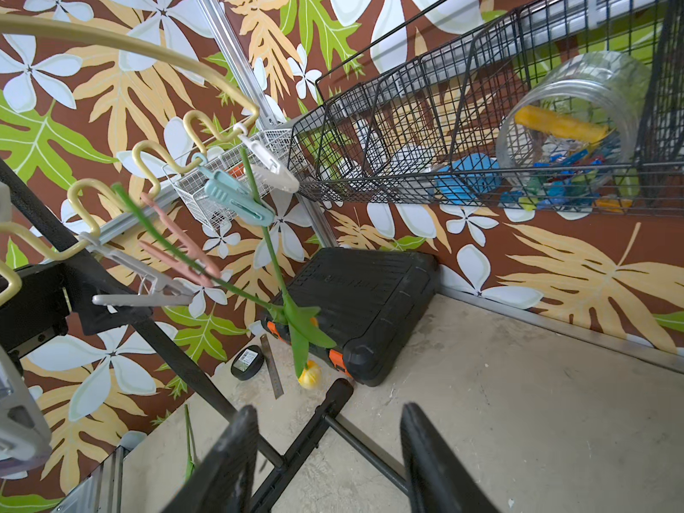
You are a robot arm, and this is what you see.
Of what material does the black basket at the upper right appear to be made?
Metal wire

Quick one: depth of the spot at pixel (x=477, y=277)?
Maybe 56.5 centimeters.

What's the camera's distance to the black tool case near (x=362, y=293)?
Roughly 59.2 centimeters from the viewpoint.

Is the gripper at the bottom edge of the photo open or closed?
The gripper is open.

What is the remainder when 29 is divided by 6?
The remainder is 5.

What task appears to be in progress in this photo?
Handling a flower hung by a clothespin

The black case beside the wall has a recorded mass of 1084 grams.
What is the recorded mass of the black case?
1084 grams

